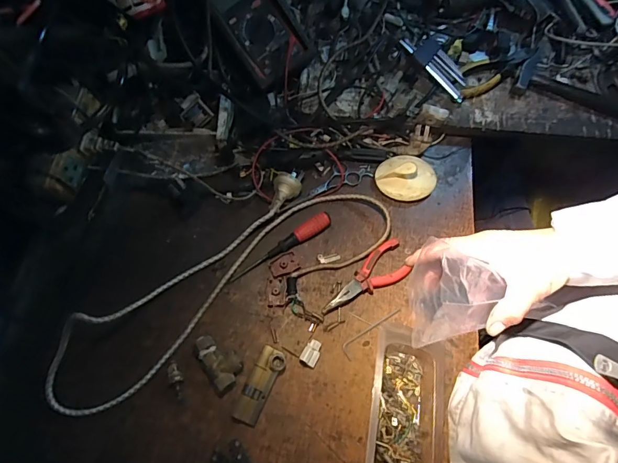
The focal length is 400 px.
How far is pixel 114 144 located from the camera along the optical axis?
47.6cm

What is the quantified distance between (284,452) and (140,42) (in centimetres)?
56.5

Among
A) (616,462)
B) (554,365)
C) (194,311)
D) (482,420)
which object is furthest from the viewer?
(194,311)

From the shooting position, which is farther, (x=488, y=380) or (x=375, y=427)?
(x=375, y=427)

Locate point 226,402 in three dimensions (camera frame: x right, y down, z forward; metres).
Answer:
(-0.100, 0.207, 0.484)

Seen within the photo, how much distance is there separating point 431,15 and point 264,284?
53.1 cm

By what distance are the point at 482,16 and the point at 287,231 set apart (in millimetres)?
495

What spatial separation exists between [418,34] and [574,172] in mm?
683

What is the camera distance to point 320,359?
50.7 centimetres

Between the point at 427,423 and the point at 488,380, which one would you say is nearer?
the point at 488,380

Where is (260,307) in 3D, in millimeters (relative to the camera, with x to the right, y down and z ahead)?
(-64, 100, 527)

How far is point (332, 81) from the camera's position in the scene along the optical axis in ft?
2.103

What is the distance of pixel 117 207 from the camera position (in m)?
0.564

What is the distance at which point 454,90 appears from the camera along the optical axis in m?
0.610

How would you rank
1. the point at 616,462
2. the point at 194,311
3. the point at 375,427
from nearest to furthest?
the point at 616,462 < the point at 375,427 < the point at 194,311

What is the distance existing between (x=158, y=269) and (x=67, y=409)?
18.9 cm

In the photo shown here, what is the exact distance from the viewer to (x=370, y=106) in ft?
2.033

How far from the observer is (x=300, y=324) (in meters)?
0.523

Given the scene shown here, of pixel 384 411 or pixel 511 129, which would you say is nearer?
pixel 384 411

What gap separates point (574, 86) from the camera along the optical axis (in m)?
0.646

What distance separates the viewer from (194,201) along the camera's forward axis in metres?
0.578

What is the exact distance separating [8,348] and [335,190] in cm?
46.8

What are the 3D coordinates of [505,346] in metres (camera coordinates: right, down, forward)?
(0.197, 0.115, 0.401)
